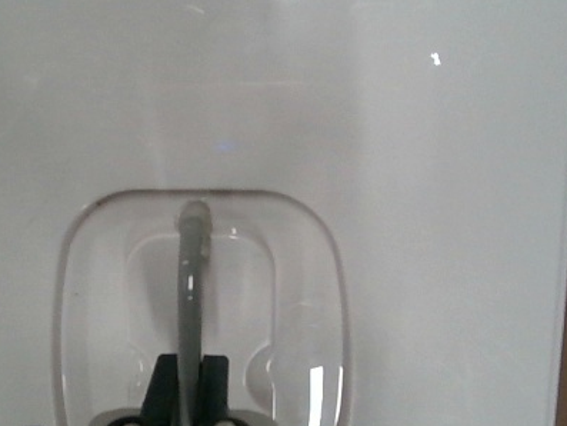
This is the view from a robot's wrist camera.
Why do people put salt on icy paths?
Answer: Salt lowers the freezing point of water, which helps the ice melt.
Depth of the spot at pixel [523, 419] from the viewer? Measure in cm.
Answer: 18.4 centimeters
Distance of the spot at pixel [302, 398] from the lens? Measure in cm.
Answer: 18.1 centimeters
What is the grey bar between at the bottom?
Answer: The black gripper fingers
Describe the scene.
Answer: A glossy white surface fills most of the view, with a rounded, square-like outlined area at the lower left. A grey bar runs up the middle of that area, and black gripper fingers reach in from the bottom edge. Bright reflections show on the shiny surfaces.
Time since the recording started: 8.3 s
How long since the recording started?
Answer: 8.3 s
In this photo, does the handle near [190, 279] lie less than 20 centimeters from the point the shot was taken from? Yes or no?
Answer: Yes
